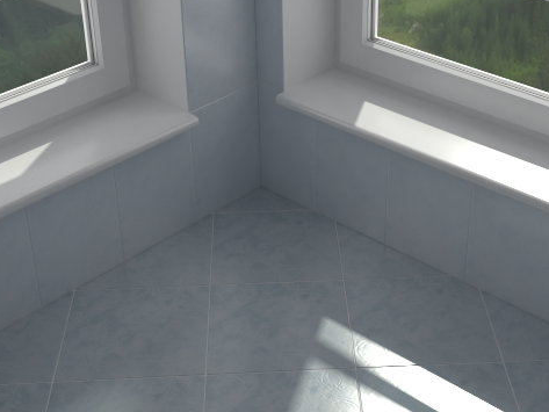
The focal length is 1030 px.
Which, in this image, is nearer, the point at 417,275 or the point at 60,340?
the point at 60,340

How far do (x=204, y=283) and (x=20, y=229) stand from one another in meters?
0.47

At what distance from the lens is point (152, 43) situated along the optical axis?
2642mm

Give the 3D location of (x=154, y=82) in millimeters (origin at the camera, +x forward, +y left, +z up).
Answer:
(2705, 312, 323)

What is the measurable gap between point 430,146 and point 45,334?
39.7 inches

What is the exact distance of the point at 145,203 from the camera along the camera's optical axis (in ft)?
8.73

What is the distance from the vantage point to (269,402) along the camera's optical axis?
2.22 metres

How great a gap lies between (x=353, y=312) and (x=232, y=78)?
2.34ft

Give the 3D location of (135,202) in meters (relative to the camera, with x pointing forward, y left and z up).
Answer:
(2.63, 0.35, 0.01)

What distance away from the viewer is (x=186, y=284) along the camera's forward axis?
259 centimetres

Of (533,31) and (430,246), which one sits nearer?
(533,31)

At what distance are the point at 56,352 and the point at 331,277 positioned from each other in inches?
27.1

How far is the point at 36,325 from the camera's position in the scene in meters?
2.47

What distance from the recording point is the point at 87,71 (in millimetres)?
2620

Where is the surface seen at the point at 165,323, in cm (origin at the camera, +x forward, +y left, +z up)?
(246, 26, -28)

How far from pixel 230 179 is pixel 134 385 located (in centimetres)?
78

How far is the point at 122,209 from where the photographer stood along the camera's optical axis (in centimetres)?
261

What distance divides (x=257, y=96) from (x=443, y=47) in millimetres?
551

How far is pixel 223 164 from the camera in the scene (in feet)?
9.28

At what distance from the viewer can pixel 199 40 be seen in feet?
8.49

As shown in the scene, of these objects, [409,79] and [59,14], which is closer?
[59,14]
